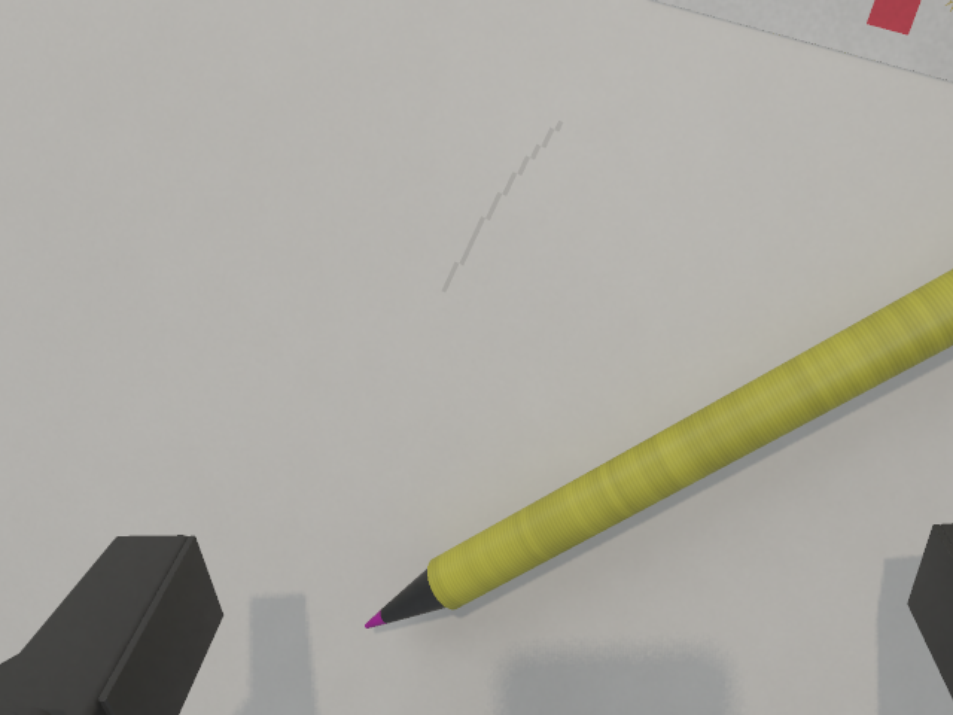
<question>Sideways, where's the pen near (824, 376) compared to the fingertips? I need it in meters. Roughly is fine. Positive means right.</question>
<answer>0.03</answer>
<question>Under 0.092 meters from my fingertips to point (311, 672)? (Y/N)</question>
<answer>Y</answer>
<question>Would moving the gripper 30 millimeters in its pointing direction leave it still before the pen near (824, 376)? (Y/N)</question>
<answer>N</answer>
